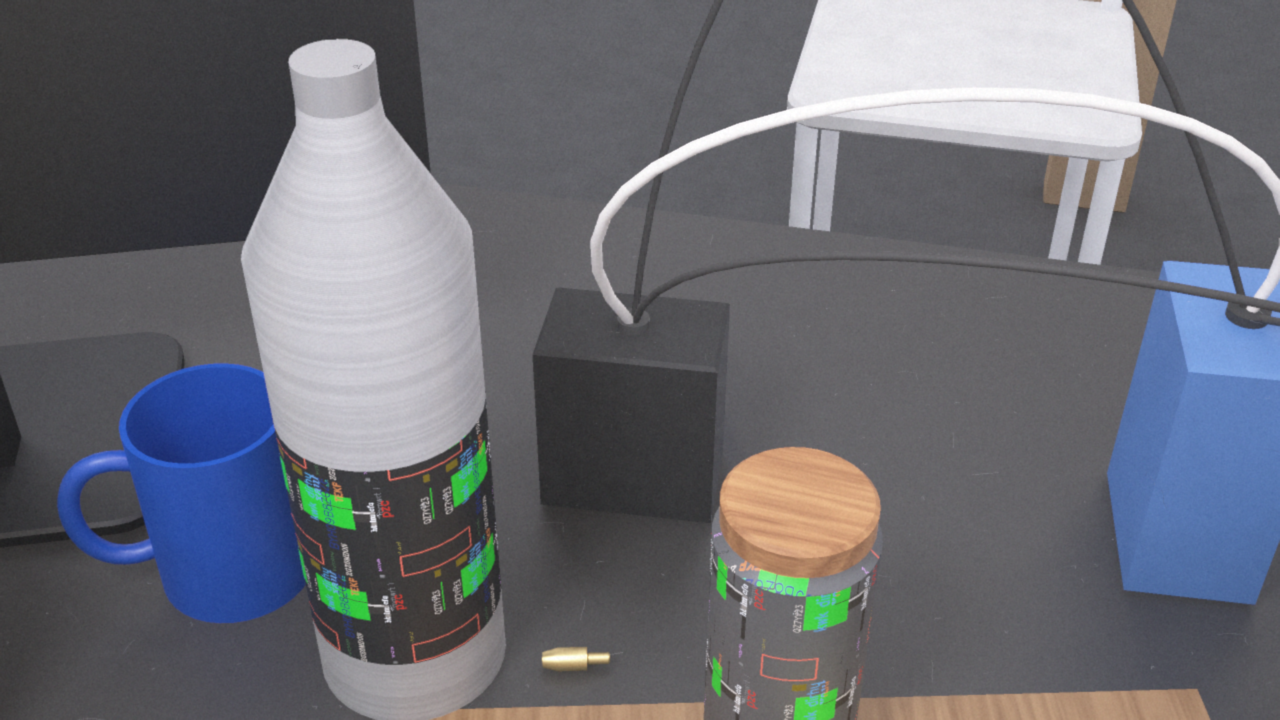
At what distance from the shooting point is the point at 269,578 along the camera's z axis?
71.1cm

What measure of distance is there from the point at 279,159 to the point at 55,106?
10.7cm

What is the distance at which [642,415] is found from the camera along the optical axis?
0.733 metres

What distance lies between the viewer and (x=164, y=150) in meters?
0.725

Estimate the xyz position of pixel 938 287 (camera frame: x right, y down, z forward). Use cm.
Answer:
(19.3, -4.7, 94.6)

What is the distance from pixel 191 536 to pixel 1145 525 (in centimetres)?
45.4

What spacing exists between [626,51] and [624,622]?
94.50 inches

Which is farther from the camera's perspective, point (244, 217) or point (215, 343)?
point (215, 343)

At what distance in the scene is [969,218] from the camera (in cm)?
249.4

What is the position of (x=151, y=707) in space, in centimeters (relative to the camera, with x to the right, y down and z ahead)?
(-22.6, 16.1, 67.7)

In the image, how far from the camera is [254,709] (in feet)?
2.219

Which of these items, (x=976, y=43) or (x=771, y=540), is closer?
(x=771, y=540)

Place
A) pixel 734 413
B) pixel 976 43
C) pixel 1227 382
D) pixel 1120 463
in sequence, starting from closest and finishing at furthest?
1. pixel 1227 382
2. pixel 1120 463
3. pixel 734 413
4. pixel 976 43

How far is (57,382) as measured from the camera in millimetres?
851

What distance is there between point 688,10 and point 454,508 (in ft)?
8.792

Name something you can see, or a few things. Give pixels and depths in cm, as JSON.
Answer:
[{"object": "bottle", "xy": [378, 399], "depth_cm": 55.4}, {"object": "jar", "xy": [791, 588], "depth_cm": 56.0}]

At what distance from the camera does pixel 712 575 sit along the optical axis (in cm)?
59.2

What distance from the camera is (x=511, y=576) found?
74.3cm
